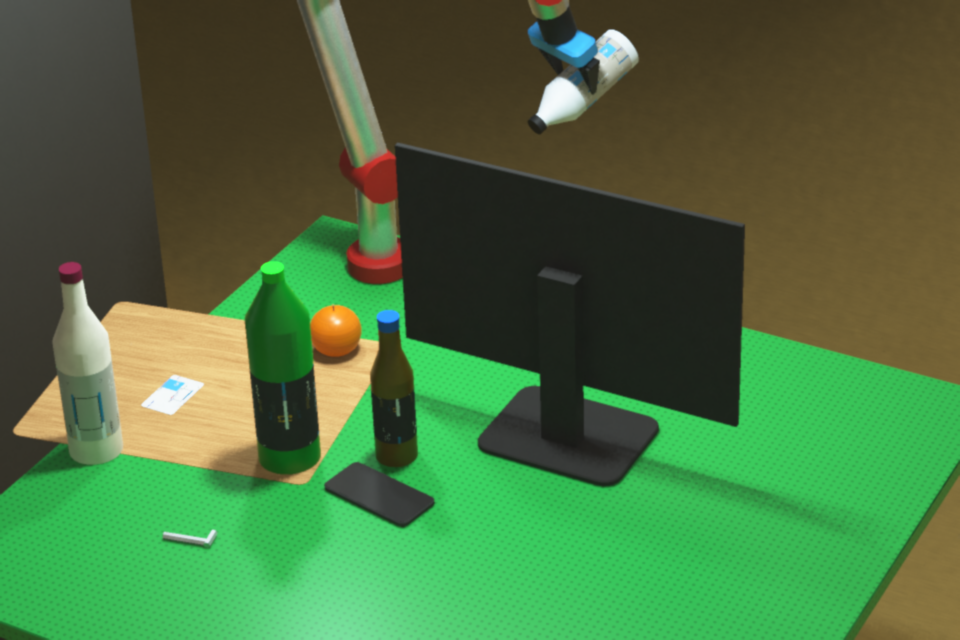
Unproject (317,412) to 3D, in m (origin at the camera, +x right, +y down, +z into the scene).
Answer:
(-0.225, 0.128, 3.412)

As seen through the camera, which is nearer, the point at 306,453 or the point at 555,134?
the point at 306,453

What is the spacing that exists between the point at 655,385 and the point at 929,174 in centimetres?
216.1

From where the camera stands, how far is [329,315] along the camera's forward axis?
3.62 metres

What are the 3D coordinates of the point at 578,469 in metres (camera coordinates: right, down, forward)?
(0.135, 0.206, 3.392)

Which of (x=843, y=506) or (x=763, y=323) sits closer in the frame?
(x=843, y=506)

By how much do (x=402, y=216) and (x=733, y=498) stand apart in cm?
59.5

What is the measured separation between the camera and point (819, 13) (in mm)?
5996

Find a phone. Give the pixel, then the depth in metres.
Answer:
(379, 494), 3.362 metres

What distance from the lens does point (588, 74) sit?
380.3 cm

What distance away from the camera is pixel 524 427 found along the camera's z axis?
11.411 feet

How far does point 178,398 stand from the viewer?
11.744 ft

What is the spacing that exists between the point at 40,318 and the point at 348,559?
0.96m

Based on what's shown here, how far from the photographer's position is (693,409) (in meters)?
3.33

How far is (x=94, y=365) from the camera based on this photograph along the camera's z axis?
132.60 inches

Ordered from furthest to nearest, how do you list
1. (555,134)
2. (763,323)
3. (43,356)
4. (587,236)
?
(555,134)
(763,323)
(43,356)
(587,236)

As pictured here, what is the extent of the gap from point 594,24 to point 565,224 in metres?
2.78

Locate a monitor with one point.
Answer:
[572,305]

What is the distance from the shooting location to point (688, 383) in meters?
3.31
